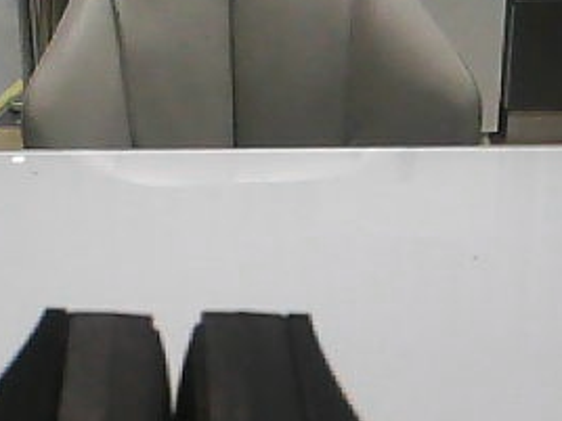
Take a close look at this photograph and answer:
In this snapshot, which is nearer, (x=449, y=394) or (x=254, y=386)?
(x=254, y=386)

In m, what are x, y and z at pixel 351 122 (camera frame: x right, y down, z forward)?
(0.077, -0.098, 1.145)

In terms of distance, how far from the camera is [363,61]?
112.9cm

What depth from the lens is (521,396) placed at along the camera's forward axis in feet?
1.725

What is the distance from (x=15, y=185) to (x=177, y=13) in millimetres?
378

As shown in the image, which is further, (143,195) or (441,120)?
(441,120)

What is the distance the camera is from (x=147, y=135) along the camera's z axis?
113.1 centimetres

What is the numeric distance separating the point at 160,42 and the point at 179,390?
1.047 m

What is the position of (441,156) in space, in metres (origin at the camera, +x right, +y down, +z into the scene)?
(0.136, -0.047, 0.897)

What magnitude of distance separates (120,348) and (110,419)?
1.3cm

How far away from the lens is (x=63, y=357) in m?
0.102

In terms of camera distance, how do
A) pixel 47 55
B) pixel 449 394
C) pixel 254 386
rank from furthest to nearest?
pixel 47 55 → pixel 449 394 → pixel 254 386

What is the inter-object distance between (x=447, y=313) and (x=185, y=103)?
599mm

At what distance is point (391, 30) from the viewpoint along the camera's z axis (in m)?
1.115

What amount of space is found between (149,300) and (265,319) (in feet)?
1.711

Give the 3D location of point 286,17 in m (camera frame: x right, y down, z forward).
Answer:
(0.006, -0.216, 1.150)

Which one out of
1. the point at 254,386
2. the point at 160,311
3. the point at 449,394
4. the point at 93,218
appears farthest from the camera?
the point at 93,218

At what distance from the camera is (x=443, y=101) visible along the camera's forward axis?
107.8 cm

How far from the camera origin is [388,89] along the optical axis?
1110 mm

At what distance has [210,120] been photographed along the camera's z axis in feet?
3.813

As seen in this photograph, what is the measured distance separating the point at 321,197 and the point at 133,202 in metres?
0.146

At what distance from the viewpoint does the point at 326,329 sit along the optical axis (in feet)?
1.946
